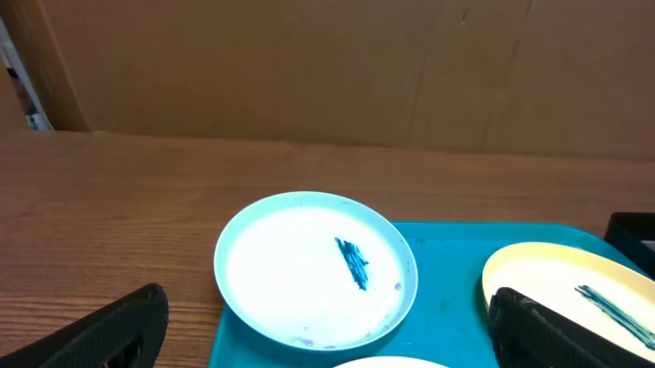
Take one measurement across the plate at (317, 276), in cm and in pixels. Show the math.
Actual span ≈ 18.0 cm
Edges: (215, 271), (416, 271)
Span in the image = 416 − 215 = 201 px
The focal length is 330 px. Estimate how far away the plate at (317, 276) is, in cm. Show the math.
Distance from the camera = focal length × actual span ÷ span in the image = 330 × 18.0 ÷ 201 = 29.6 cm
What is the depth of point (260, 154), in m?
0.560
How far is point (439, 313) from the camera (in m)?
0.294
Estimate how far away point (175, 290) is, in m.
0.303
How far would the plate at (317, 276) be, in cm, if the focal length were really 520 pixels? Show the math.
Distance from the camera = focal length × actual span ÷ span in the image = 520 × 18.0 ÷ 201 = 46.6 cm
